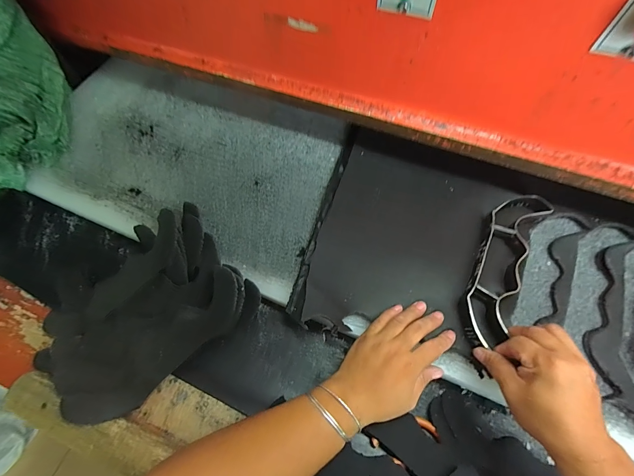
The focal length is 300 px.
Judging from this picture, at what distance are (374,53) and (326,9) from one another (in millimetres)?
76

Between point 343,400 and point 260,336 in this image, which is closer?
point 343,400

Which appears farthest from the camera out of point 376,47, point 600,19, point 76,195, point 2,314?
point 76,195

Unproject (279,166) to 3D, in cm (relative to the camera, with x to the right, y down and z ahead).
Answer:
(-6.3, -11.9, 50.7)

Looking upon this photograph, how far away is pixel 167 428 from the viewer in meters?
0.37

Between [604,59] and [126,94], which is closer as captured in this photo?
[604,59]

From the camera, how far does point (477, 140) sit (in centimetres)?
40.6

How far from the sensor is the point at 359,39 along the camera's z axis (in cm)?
37.2

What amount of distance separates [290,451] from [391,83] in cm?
44.5

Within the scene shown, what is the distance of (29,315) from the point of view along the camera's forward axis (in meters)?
0.42

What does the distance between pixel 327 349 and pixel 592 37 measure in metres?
0.44

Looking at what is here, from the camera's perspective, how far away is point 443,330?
379 millimetres

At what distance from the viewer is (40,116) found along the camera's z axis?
0.49 m

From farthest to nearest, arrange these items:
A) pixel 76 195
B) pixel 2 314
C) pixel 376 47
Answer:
1. pixel 76 195
2. pixel 2 314
3. pixel 376 47

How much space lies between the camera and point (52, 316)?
425mm

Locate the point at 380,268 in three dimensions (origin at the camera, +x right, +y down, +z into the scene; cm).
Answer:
(9.0, 4.4, 43.4)

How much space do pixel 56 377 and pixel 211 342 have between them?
6.65 inches

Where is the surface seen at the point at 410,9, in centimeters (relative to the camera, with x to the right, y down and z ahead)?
(9.8, -24.0, 31.8)

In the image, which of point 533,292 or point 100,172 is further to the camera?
point 100,172

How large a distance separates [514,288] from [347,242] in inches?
8.71

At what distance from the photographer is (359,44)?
378mm

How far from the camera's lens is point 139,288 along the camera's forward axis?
16.47 inches

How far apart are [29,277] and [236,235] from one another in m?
0.33
